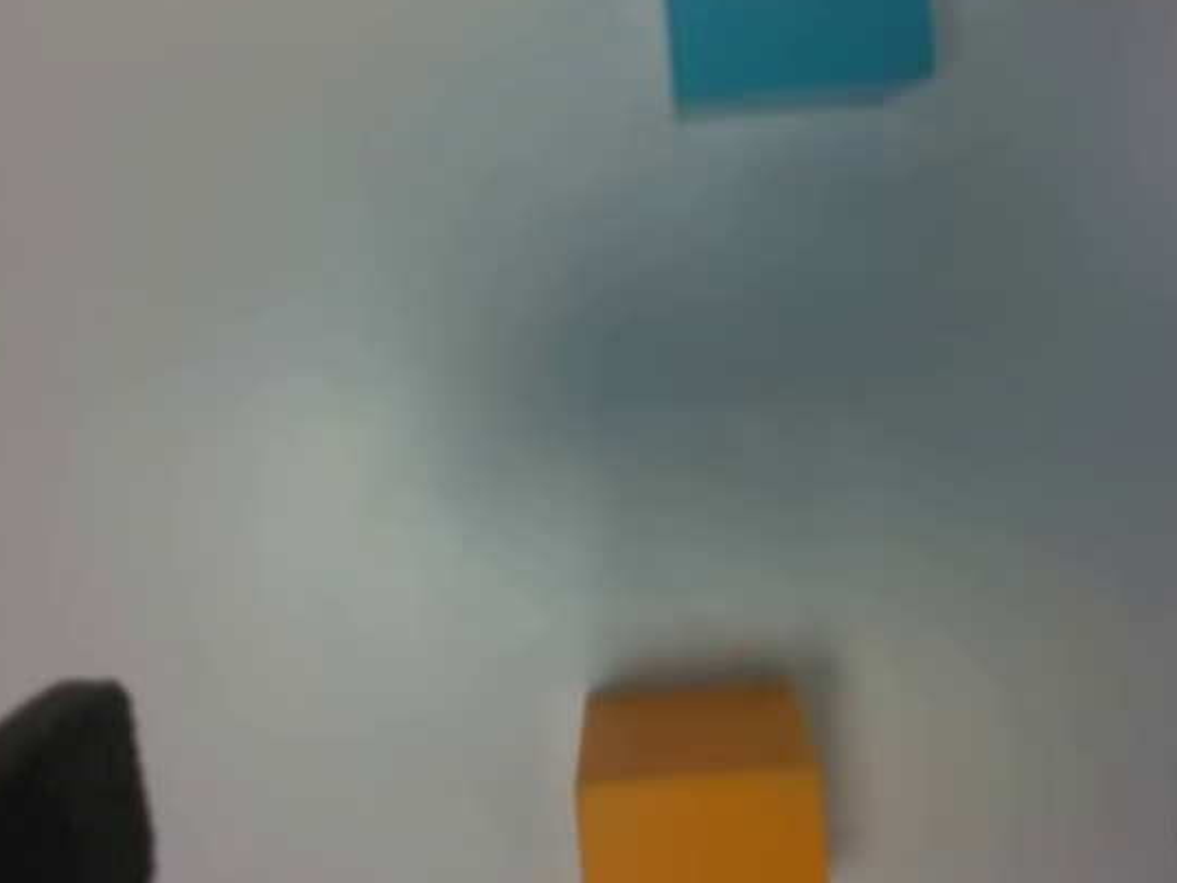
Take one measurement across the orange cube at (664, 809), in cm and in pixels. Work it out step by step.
Physical size ≈ 3.8 cm
Edge pixels: (579, 815), (822, 799)
Size in pixels = sqrt((822 - 579)^2 + (815 - 799)^2) = 244 px
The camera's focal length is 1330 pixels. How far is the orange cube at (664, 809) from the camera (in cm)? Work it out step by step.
Depth = focal length * physical size / size in pixels = 1330 * 3.8 / 244 = 20.7 cm
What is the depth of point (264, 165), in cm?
23.9
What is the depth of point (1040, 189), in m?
0.239
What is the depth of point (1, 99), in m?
0.239
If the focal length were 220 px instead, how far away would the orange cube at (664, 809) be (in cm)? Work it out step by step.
Depth = focal length * physical size / size in pixels = 220 * 3.8 / 244 = 3.4 cm
